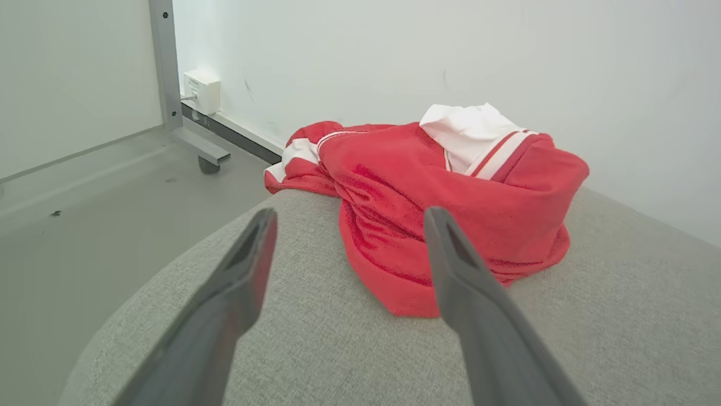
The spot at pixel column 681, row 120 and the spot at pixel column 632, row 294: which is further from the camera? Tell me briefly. The spot at pixel column 681, row 120, by depth.
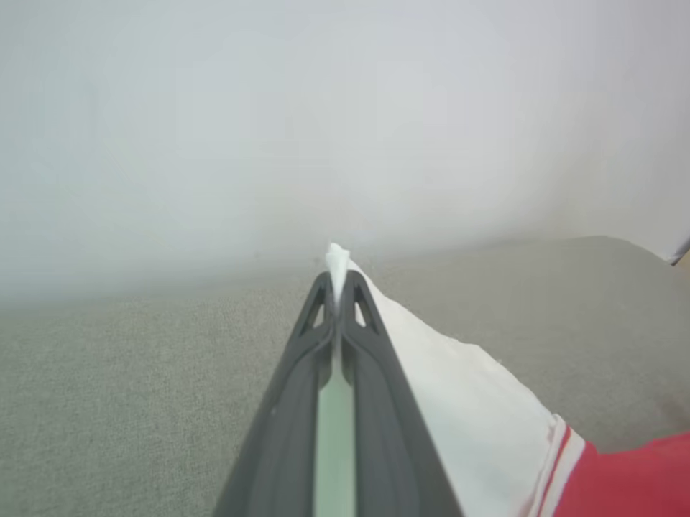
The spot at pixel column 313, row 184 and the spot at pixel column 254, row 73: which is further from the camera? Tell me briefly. The spot at pixel column 313, row 184, by depth.
